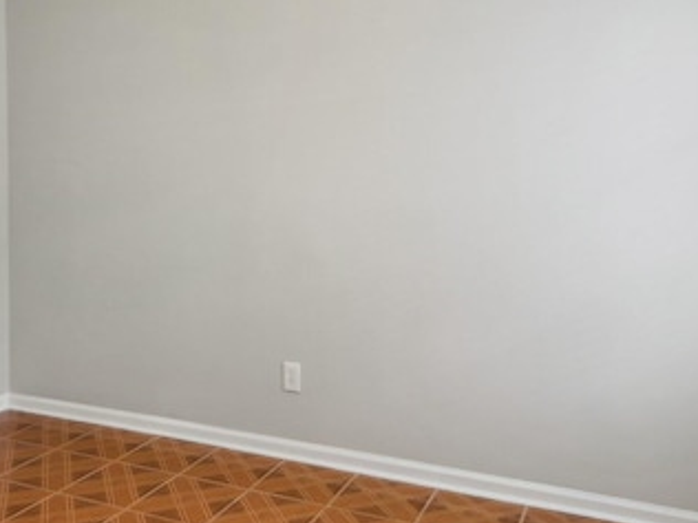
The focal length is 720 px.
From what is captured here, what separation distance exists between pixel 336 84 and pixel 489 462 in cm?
158

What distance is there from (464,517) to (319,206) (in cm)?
128

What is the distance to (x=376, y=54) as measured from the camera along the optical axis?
282 centimetres

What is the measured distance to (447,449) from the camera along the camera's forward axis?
2.91m

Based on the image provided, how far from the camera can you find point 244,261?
318 centimetres

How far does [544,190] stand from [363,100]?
0.79 m

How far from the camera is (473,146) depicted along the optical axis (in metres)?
2.72

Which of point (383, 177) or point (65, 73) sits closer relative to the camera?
point (383, 177)

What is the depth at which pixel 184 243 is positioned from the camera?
3.30 meters

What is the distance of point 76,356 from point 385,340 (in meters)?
1.63

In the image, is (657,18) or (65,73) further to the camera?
(65,73)

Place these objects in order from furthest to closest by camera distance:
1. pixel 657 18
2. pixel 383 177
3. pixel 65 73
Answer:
1. pixel 65 73
2. pixel 383 177
3. pixel 657 18

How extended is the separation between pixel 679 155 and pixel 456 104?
776 mm

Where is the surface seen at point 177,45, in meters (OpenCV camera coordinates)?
(-0.79, -0.99, 3.19)

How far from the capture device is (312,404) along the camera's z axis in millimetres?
3121

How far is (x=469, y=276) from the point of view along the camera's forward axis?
9.15 ft

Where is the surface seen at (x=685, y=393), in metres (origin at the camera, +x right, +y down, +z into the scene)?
(1.11, 0.43, 2.55)

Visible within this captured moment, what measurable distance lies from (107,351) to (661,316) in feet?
8.01

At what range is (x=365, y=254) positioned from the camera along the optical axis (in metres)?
2.95

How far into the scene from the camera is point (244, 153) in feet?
10.2

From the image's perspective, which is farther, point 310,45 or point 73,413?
point 73,413

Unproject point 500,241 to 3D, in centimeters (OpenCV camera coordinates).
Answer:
(55, -8, 273)

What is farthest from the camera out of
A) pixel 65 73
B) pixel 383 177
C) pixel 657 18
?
pixel 65 73
